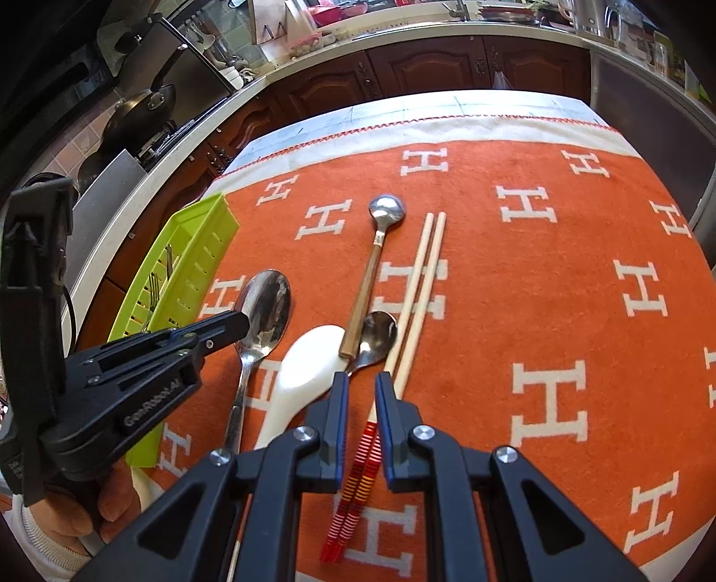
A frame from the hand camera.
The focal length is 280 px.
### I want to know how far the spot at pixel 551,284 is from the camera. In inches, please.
Roughly 5.5 inches.

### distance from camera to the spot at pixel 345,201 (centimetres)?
Around 24.0 centimetres.

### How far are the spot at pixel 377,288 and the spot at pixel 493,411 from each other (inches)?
My estimate is 4.2 inches.

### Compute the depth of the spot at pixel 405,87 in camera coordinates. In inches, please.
It's about 25.9 inches away.

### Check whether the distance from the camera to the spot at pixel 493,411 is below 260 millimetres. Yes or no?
yes

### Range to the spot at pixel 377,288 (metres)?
The camera is 0.182 metres from the spot at pixel 377,288.

